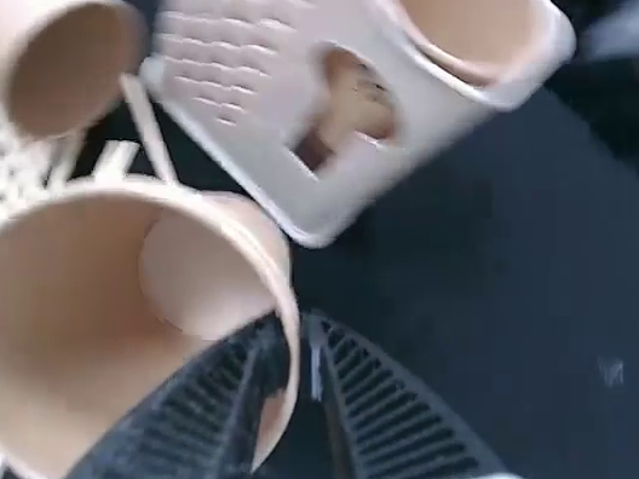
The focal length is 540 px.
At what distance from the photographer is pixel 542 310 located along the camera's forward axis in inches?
14.58

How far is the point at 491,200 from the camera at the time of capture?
385 millimetres

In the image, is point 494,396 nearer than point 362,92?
No

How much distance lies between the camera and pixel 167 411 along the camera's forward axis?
0.325 feet

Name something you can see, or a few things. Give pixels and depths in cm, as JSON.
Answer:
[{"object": "beige perforated basket", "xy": [312, 126], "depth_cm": 25.7}]

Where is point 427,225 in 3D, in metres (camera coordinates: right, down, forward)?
(0.071, -0.009, 0.356)

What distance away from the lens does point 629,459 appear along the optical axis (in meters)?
0.356

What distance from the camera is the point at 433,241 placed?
0.354 metres

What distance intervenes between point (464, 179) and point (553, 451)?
18.9 centimetres

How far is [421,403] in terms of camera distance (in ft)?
0.333

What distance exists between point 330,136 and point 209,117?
8.3 centimetres

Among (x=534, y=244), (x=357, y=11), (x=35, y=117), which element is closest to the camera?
(x=357, y=11)

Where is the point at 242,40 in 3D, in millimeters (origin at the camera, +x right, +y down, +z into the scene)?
(-34, -89, 252)

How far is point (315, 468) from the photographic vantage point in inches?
10.96

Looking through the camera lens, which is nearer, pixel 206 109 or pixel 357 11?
pixel 357 11

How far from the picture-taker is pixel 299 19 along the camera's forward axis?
0.735ft

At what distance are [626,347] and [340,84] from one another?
303mm

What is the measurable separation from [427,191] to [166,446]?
0.978 ft
